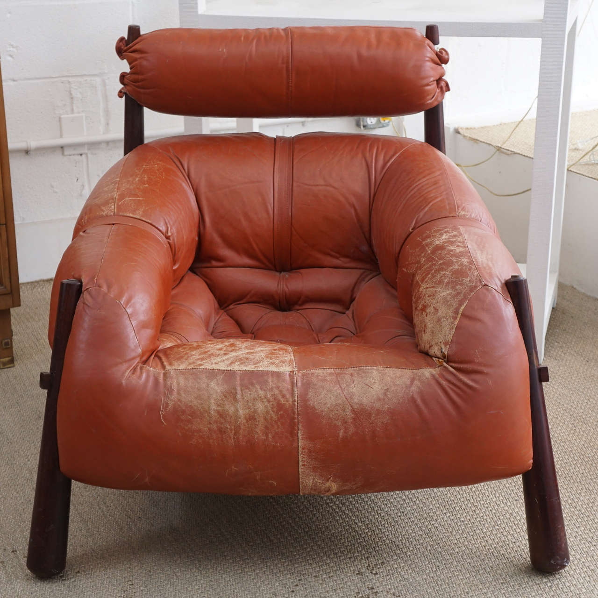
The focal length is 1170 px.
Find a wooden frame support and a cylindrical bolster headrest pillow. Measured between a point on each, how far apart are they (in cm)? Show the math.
Wooden frame support: at (48, 463), depth ~ 212.8 cm
Cylindrical bolster headrest pillow: at (283, 72), depth ~ 246.9 cm
Offset in the image plane ~ 88.8 cm
Depth offset = 246.9 - 212.8 = 34.1 cm
Total distance = sqrt(offset in the image plane**2 + depth offset**2) = sqrt(88.8**2 + 34.1**2) = 95.1 cm
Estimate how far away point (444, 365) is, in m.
2.064
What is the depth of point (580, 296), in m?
3.410
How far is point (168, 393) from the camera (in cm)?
204.1
